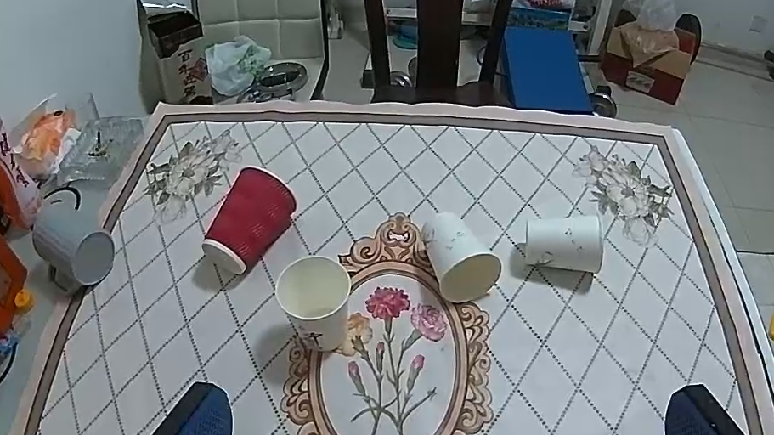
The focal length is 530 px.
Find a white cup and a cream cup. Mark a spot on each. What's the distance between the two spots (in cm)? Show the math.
White cup: at (462, 255), depth ≈ 53.7 cm
Cream cup: at (313, 299), depth ≈ 50.1 cm
Offset across the image ≈ 15.2 cm
Depth offset = 53.7 - 50.1 = 3.6 cm
Straight-line distance = sqrt(offset across the image^2 + depth offset^2) = sqrt(15.2^2 + 3.6^2) = 15.6 cm
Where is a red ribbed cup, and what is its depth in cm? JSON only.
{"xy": [248, 218], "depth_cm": 55.9}
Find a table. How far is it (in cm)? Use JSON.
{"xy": [622, 341], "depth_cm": 55.2}
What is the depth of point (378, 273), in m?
0.594
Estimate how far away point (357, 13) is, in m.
2.353
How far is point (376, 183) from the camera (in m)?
0.689
